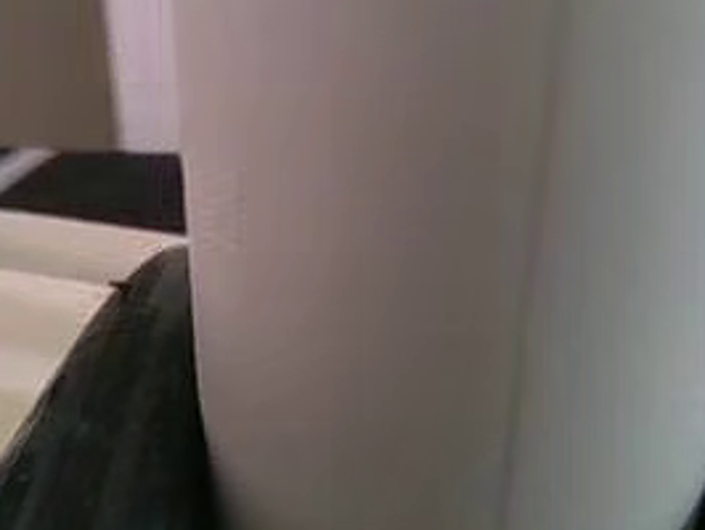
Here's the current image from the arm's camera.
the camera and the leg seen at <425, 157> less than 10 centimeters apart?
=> yes
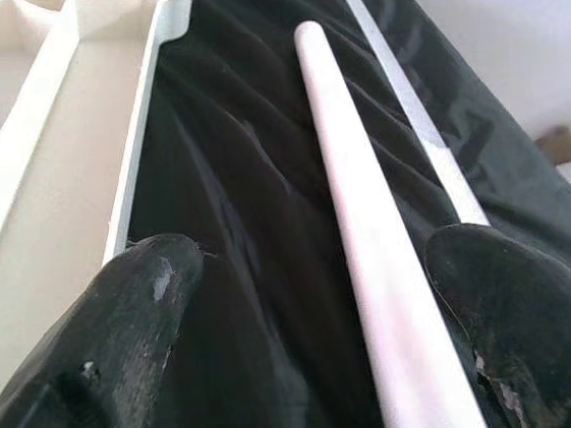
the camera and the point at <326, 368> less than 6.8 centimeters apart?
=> no
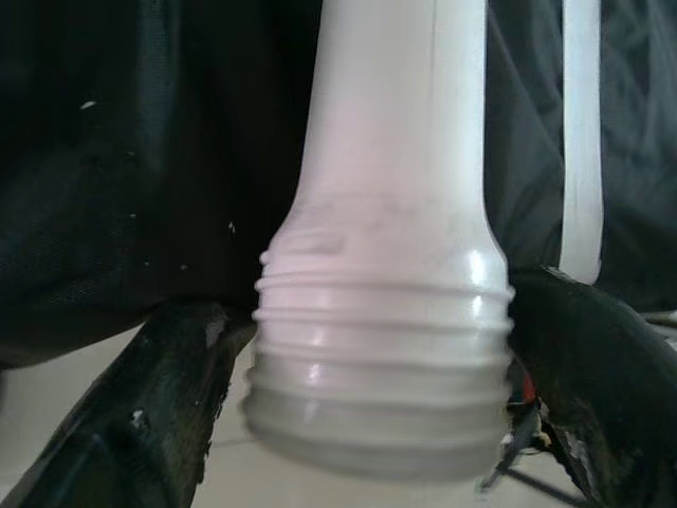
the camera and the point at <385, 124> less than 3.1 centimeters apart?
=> no
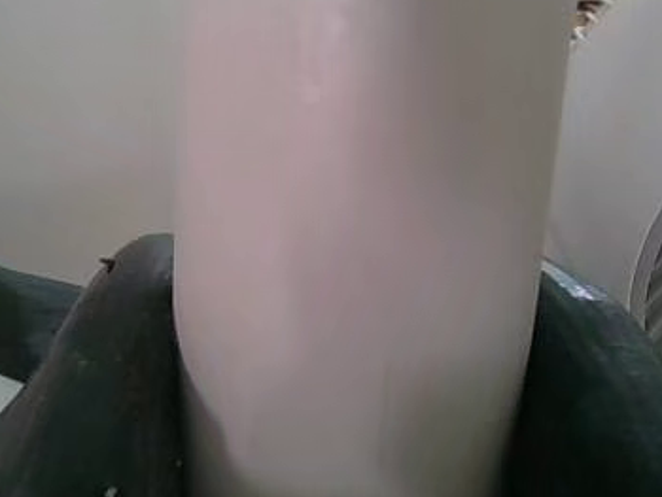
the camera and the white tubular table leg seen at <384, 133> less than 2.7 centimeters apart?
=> no
